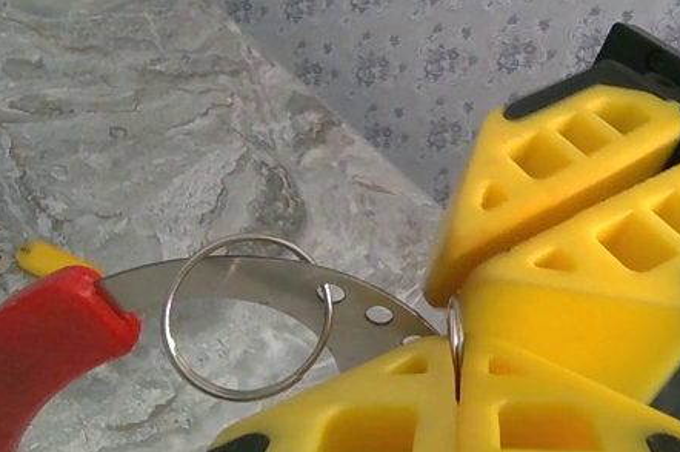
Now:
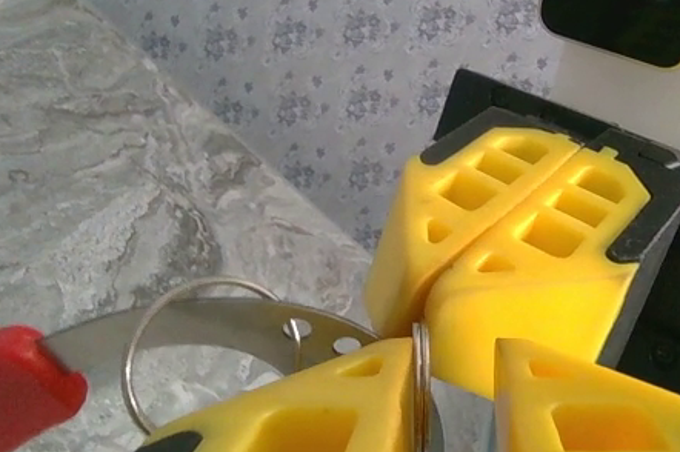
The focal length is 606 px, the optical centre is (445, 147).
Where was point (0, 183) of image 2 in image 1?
[102, 139]
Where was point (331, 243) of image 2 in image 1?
[411, 202]
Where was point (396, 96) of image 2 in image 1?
[474, 54]
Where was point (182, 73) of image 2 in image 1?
[264, 36]
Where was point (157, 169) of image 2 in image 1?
[243, 128]
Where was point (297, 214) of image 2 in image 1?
[377, 173]
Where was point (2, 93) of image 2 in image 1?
[100, 54]
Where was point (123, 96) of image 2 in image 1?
[210, 57]
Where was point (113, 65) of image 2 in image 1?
[199, 28]
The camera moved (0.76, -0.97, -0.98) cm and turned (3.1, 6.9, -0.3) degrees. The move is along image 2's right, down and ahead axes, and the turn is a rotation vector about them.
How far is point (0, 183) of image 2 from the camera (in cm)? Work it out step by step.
In image 1: (102, 139)
Lens distortion: too large to triangulate
Depth ≈ 41.3 cm
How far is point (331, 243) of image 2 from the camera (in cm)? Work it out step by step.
In image 1: (411, 202)
Lens distortion: small
Corrected for the turn = (411, 202) rotated by (-3.1, -6.9, 0.3) degrees = (336, 236)
Shift in y = 236 - 243 = -7 px, too small to triangulate
Depth ≈ 63.4 cm
